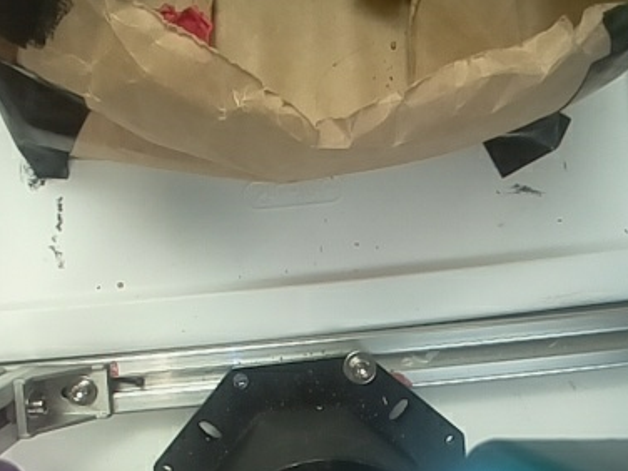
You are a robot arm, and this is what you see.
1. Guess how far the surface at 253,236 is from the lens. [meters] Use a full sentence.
The surface at 253,236 has a depth from the camera of 0.286 m.
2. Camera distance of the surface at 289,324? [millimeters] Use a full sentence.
The distance between the lens and the surface at 289,324 is 282 mm.
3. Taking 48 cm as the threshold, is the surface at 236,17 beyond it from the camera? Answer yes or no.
no
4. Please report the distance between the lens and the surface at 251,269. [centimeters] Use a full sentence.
The z-distance from the camera to the surface at 251,269 is 28.4 cm.
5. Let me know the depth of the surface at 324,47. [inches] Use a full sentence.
In this image, the depth of the surface at 324,47 is roughly 11.6 in.
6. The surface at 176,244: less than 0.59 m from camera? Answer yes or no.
yes
